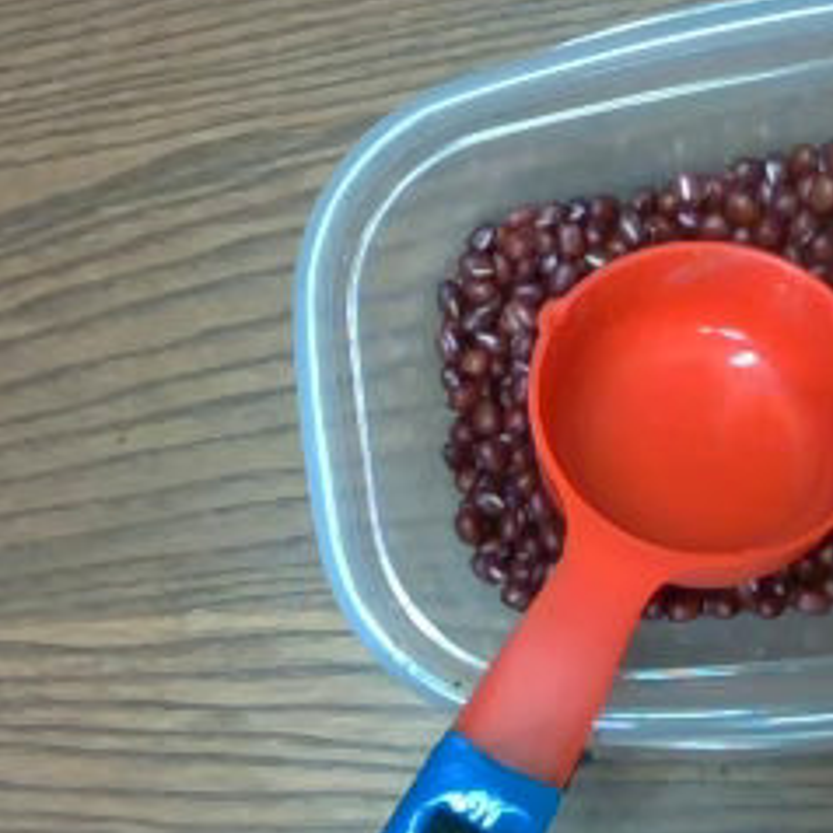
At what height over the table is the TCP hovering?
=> I'd estimate 167 millimeters.
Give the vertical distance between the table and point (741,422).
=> It's 43 millimeters up.
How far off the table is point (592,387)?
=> It's 47 millimeters up.
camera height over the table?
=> The camera is at 260 millimeters.
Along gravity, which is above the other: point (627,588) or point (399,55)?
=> It's point (627,588).
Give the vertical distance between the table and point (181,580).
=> Its height is 0 millimeters.
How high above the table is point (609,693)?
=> It's 68 millimeters up.
